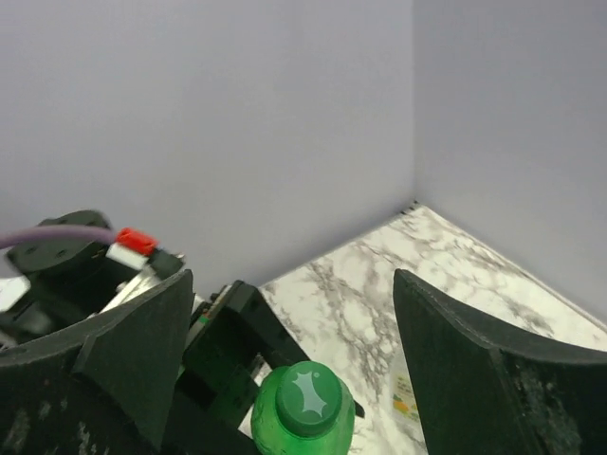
Which object lies further away from the lens, pixel (486,218) or pixel (64,236)?
(A) pixel (64,236)
(B) pixel (486,218)
-> B
Find which of pixel (586,88) and pixel (307,209) lies farther from the camera.
(A) pixel (586,88)
(B) pixel (307,209)
-> B
What distance separates pixel (492,214) from the camera?
(A) 48.9 inches
(B) 73.9 inches
(C) 32.3 inches
(D) 111.7 inches
-> C
Give the depth of pixel (547,332) relative to the camera.
(A) 27.2 inches
(B) 51.2 inches
(C) 96.6 inches
-> A
Next, the distance between pixel (547,332) and pixel (64,236).
(A) 30.8 inches
(B) 125.8 inches
(C) 15.2 inches
(D) 62.3 inches
-> A
How far into the scene is pixel (355,95), counting from the camera?
(A) 94.7 inches
(B) 31.1 inches
(C) 17.8 inches
(D) 54.3 inches
-> B
Please determine how far apart pixel (586,88) and pixel (492,214) are.
(A) 25.5 inches
(B) 12.8 inches
-> B
